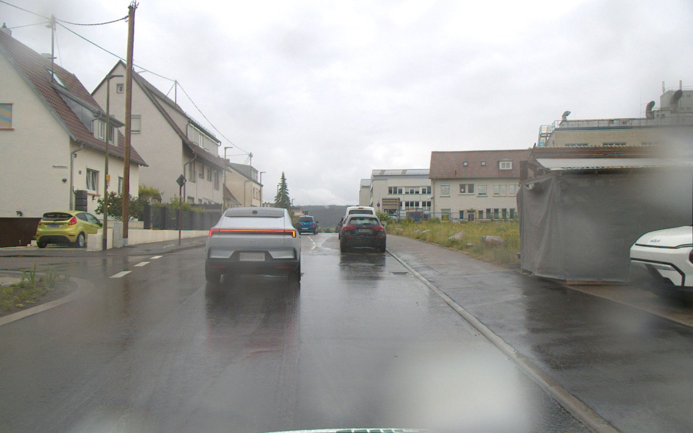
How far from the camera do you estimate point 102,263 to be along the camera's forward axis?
70.9 ft

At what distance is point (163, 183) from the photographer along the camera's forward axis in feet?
149

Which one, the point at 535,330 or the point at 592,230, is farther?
the point at 592,230

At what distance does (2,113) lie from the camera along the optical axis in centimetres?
2759

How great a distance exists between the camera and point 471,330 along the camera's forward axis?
7672 mm

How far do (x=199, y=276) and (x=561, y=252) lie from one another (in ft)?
22.9

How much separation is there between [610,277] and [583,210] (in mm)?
1266

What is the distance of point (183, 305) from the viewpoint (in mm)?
9150

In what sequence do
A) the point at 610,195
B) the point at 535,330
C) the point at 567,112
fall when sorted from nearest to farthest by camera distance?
1. the point at 535,330
2. the point at 610,195
3. the point at 567,112

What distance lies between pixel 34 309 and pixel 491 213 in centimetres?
7252

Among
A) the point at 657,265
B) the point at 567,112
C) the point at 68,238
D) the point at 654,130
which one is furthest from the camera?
the point at 567,112

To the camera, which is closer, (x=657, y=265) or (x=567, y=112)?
(x=657, y=265)

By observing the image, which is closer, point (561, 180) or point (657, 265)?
point (657, 265)

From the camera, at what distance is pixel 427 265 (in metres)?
16.7

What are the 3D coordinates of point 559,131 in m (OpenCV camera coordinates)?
(26.91, -10.14, 75.57)

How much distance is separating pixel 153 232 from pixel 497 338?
23.1m

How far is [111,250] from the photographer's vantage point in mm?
21696

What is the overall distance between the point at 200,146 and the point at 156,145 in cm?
687

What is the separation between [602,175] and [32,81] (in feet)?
87.1

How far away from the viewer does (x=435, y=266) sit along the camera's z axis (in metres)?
15.6

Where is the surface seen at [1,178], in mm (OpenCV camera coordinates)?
(-16574, -1551, 27551)

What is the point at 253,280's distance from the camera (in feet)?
36.6

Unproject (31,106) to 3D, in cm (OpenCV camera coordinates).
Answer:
(-1513, -478, 2753)
